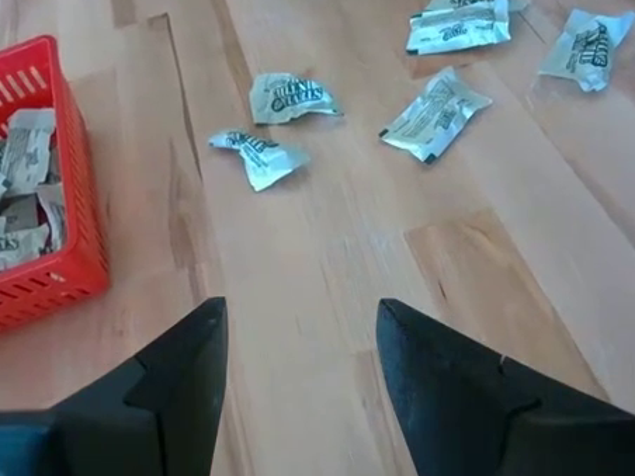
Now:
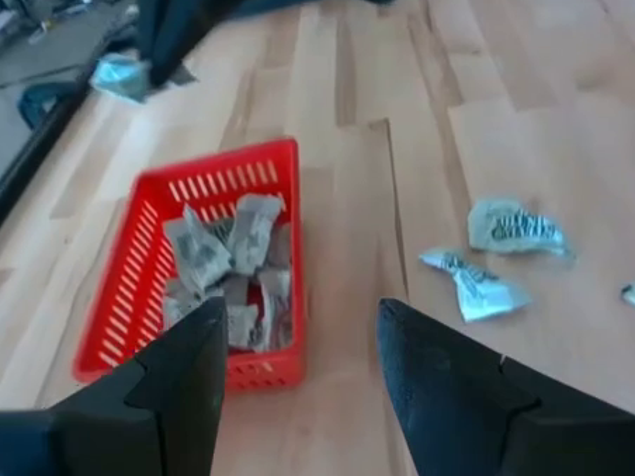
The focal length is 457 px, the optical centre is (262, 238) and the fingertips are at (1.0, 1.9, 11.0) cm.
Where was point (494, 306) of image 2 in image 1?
[276, 170]
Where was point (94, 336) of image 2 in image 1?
out of view
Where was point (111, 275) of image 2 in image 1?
out of view
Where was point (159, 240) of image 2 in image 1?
out of view
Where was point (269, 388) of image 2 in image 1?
[74, 302]
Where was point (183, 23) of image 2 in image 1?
out of view
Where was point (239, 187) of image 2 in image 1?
[5, 103]
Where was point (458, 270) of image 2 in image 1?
[241, 144]
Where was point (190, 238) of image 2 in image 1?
out of view
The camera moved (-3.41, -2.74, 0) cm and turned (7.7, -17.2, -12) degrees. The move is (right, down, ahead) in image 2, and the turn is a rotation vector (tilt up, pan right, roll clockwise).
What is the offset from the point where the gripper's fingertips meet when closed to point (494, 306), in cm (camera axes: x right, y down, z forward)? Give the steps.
Same point in image 1: (276, 170)
Lens distortion: small
Without the rotation = (276, 170) rotated by (-7.7, 17.2, 12) degrees = (426, 249)
Parallax in x = 426 − 494 = -68 px
Pixels from centre = 426 − 262 = 164 px
Depth = (focal length × move right − pixels from centre × move ahead) ÷ parallax = (457 × (-3.41) − 164 × 0) ÷ (-68) = (-1558.37 − 0) ÷ (-68) = -1558.37 ÷ (-68) = 22.9 cm
Right of the camera = (x − centre x) × depth ÷ focal length = (494 − 262) × 22.9 ÷ 457 = 11.6 cm
Down from the camera = (y − centre y) × depth ÷ focal length = (306 − 238) × 22.9 ÷ 457 = 3.4 cm
From the fingertips = (right, down, depth) − fingertips = (11.6, 3.4, 22.9) − (1.0, 1.9, 11.0) = (10.6, 1.5, 11.9) cm
Between the fingers? no
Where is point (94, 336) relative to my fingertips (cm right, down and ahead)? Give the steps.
Same point in image 1: out of view, so can't triangulate
Depth ≈ 23.0 cm
Right of the camera = (x − centre x) × depth ÷ focal length = (94 − 262) × 23.0 ÷ 457 = -8.5 cm
Down from the camera = (y − centre y) × depth ÷ focal length = (336 − 238) × 23.0 ÷ 457 = 4.9 cm
From the fingertips = (right, down, depth) − fingertips = (-8.5, 4.9, 23.0) − (1.0, 1.9, 11.0) = (-9.5, 3.0, 12.0) cm
Between the fingers? no
